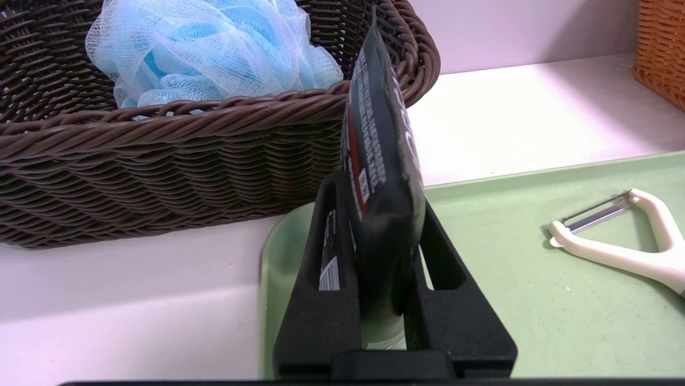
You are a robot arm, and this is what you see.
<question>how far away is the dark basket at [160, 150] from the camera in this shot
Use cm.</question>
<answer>14.4 cm</answer>
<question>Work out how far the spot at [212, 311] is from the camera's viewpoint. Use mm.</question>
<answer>178 mm</answer>
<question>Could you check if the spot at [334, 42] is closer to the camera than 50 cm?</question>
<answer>yes</answer>
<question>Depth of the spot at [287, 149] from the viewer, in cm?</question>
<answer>15.6 cm</answer>
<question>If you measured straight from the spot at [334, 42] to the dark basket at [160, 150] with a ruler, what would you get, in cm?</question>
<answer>18.8 cm</answer>
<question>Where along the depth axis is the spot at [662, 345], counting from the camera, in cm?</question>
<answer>15.0 cm</answer>
